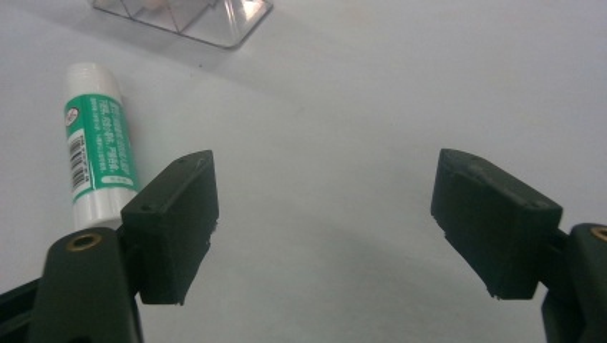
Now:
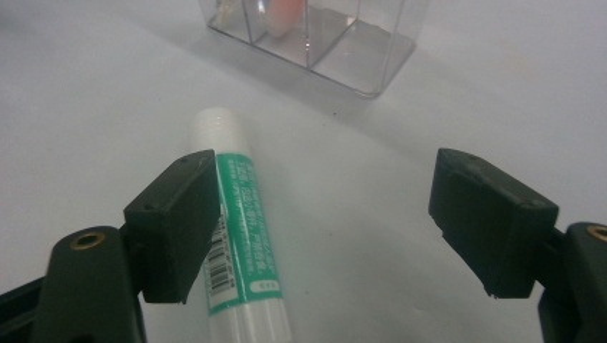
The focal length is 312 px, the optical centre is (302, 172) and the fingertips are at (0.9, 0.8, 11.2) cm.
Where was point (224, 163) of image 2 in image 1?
[86, 101]
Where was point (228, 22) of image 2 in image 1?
[108, 2]
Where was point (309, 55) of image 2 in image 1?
[178, 20]
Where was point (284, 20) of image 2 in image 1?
out of view
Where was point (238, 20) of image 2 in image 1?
[116, 1]
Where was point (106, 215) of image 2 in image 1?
out of view
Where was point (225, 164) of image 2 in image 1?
[87, 101]
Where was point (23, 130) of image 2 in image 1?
out of view
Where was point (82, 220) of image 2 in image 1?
out of view
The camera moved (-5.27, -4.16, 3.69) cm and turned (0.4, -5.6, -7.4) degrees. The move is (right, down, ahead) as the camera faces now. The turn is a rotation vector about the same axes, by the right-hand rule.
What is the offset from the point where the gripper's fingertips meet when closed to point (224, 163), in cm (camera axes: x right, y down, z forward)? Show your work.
Same point in image 1: (86, 101)
Lens distortion: small
Without the rotation = (86, 101) rotated by (-0.4, 5.6, 7.4) degrees = (139, 84)
Shift in x = 139 − 224 = -85 px
Pixels from centre = 139 − 302 = -163 px
Depth = (focal length × move right − pixels from centre × move ahead) / shift = (312 × (-5.27) − (-163) × 3.69) / (-85) = (-1644.24 − (-601.47)) / (-85) = -1042.77 / (-85) = 12.3 cm
Right of the camera = (x − centre x) × depth / focal length = (224 − 302) × 12.3 / 312 = -3.1 cm
Down from the camera = (y − centre y) × depth / focal length = (163 − 172) × 12.3 / 312 = -0.4 cm
Offset = (right, down, depth) − fingertips = (-3.1, -0.4, 12.3) − (0.9, 0.8, 11.2) = (-4.0, -1.2, 1.1) cm
Would the fingertips close on that exact spot? maybe
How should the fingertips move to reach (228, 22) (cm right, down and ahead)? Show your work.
Same point in image 1: (108, 2)
Lens distortion: small
Without the rotation = (108, 2) rotated by (-0.4, 5.6, 7.4) degrees = (170, -7)
Shift in x = 170 − 228 = -58 px
Pixels from centre = 170 − 302 = -132 px
Depth = (focal length × move right − pixels from centre × move ahead) / shift = (312 × (-5.27) − (-132) × 3.69) / (-58) = (-1644.24 − (-487.08)) / (-58) = -1157.16 / (-58) = 20.0 cm
Right of the camera = (x − centre x) × depth / focal length = (228 − 302) × 20.0 / 312 = -4.7 cm
Down from the camera = (y − centre y) × depth / focal length = (22 − 172) × 20.0 / 312 = -9.6 cm
Offset = (right, down, depth) − fingertips = (-4.7, -9.6, 20.0) − (0.9, 0.8, 11.2) = (-5.6, -10.4, 8.8) cm
Would the fingertips close on that exact spot? no
